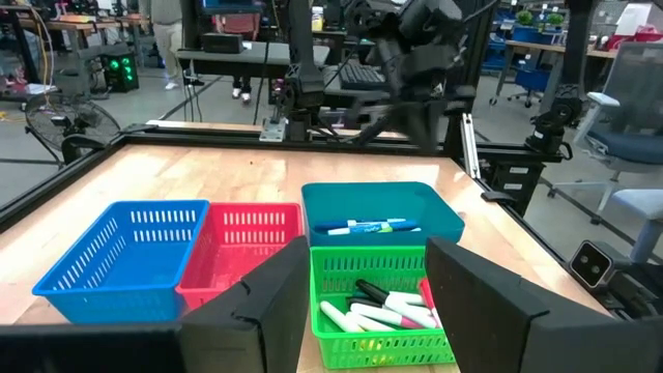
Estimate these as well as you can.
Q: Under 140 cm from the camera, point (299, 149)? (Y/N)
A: Y
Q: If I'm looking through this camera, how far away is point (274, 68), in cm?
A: approximately 102.5 cm
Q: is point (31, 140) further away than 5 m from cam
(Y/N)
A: N
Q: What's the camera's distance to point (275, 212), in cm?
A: approximately 41.3 cm
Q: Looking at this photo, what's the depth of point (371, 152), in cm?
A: approximately 76.0 cm
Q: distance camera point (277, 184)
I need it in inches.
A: approximately 23.2 in
